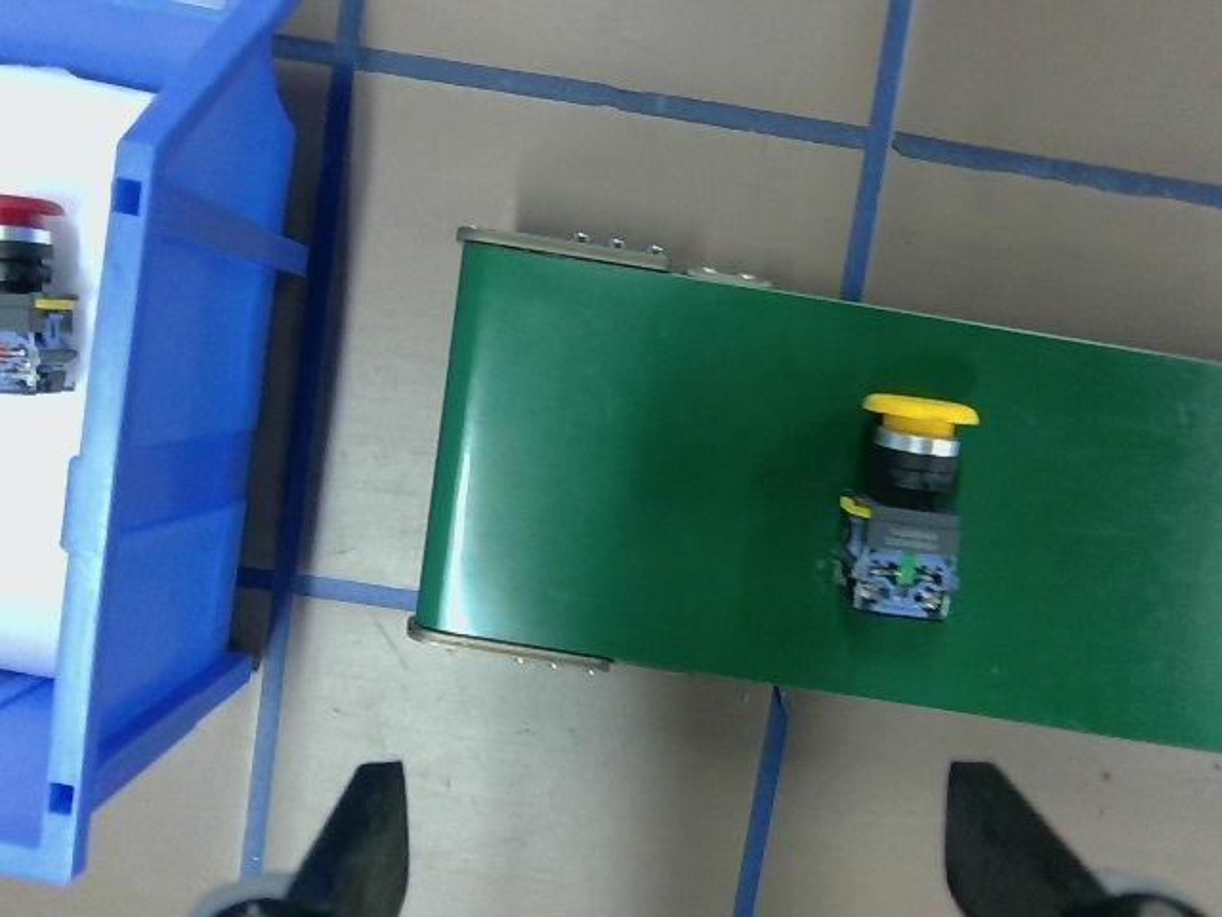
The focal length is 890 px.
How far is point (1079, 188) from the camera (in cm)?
39.9
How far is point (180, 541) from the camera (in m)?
0.346
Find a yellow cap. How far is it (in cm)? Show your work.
Location: (909, 415)
Edge pixels: (866, 410), (978, 424)
Size in pixels = √((978 - 866)² + (424 - 410)²) = 113 px
Actual size ≈ 4.0 cm
Distance = focal length · actual size / size in pixels = 890 · 4.0 / 113 = 31.5 cm
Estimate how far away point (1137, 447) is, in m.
0.341
